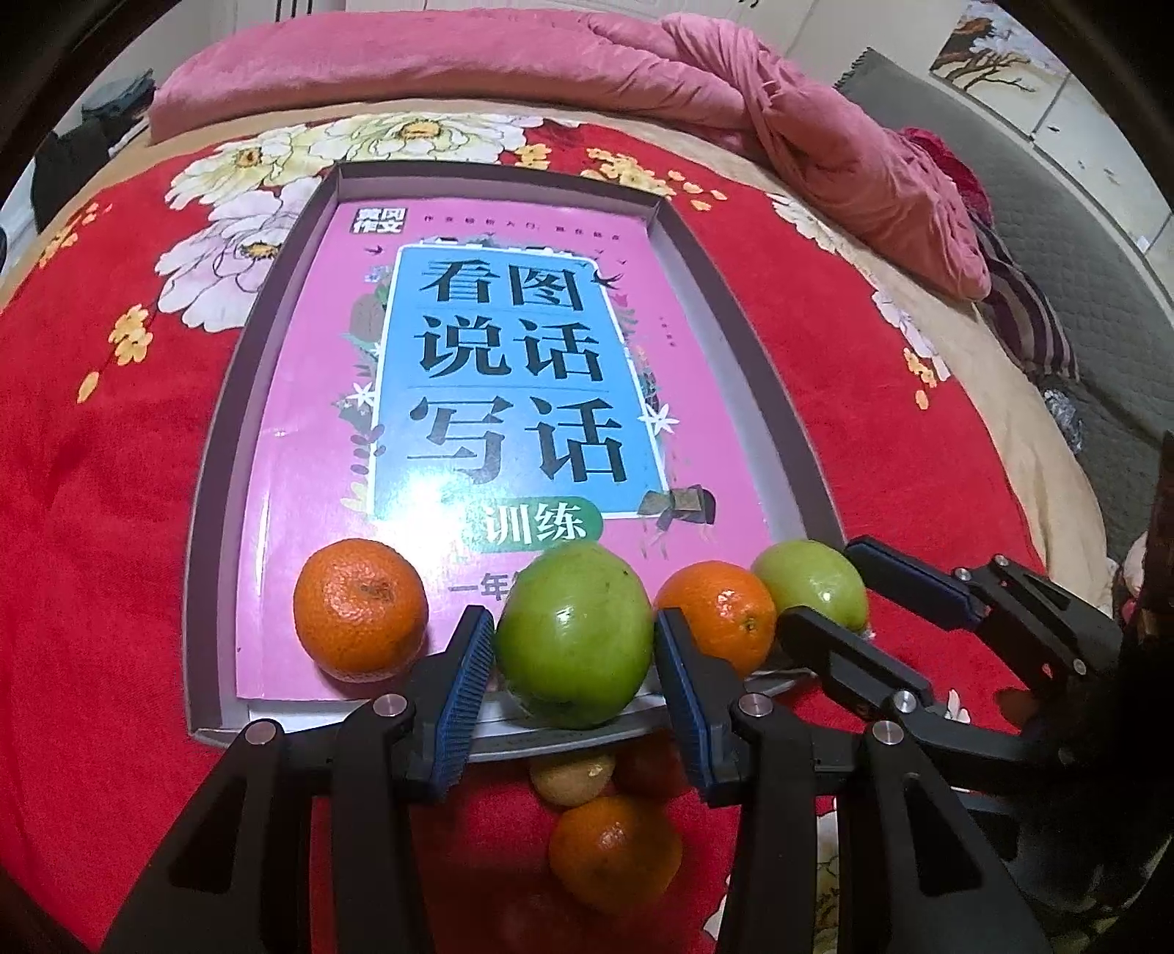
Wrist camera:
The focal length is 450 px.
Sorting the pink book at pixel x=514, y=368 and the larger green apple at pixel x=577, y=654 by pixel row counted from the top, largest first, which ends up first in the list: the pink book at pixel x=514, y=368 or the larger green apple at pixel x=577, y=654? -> the larger green apple
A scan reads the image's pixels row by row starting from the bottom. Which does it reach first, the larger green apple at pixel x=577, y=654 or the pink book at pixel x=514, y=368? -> the larger green apple
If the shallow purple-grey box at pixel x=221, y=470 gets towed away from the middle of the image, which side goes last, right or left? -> right
